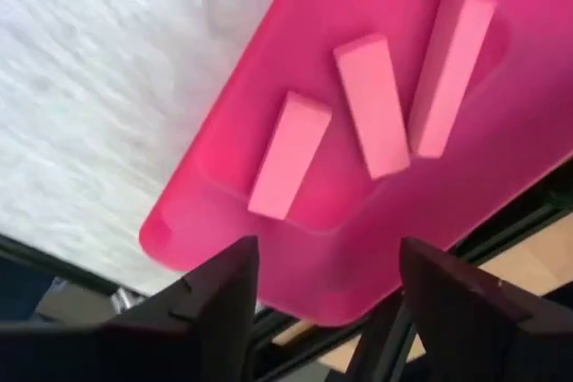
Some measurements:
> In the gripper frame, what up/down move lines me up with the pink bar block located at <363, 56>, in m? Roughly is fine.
It's 0.06 meters up.
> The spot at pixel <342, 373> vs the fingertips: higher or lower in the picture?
The spot at pixel <342, 373> is lower in the picture.
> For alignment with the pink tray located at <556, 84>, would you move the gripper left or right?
Right, I think.
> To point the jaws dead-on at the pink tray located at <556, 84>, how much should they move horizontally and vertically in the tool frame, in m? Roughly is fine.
Move the gripper 0.10 meters right and 0.05 meters up.
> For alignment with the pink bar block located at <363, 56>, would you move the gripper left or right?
Right, I think.
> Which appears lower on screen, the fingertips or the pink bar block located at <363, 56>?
The fingertips are lower in the image.
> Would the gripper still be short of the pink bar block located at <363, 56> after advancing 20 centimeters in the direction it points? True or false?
false
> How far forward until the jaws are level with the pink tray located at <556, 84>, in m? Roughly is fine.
0.06 meters in the pointing direction.
